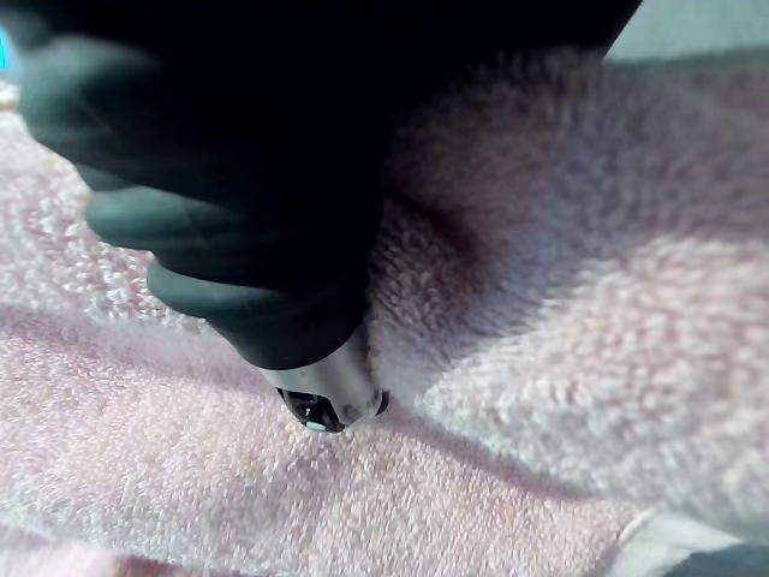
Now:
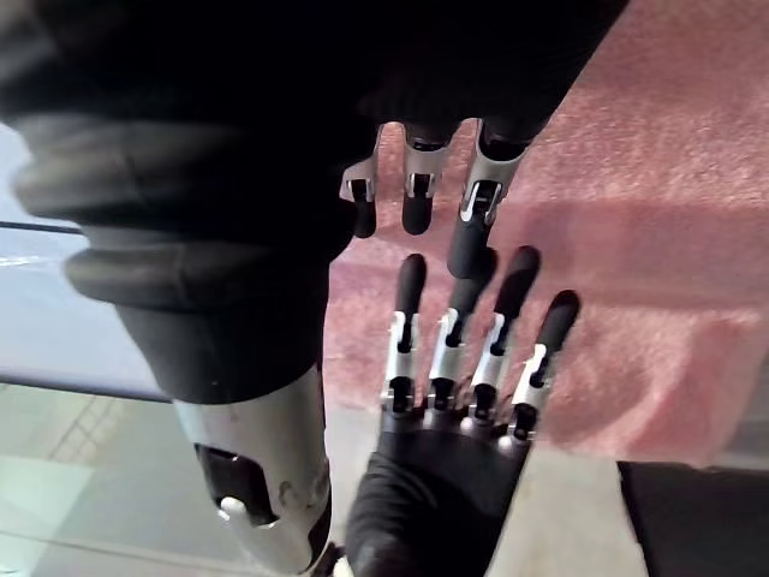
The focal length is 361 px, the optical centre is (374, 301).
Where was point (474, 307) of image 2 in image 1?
moved
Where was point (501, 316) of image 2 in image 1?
moved
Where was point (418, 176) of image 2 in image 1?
moved
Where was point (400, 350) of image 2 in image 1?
moved
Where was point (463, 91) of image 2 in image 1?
on the gripper
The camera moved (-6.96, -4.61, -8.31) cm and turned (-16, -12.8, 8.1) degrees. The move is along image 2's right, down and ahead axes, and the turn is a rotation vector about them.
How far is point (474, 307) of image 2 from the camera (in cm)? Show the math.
Match in image 1: it moved, so can't triangulate
Depth: about 19.6 cm
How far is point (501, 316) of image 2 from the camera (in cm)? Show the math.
Match in image 1: it moved, so can't triangulate
Depth: about 19.1 cm
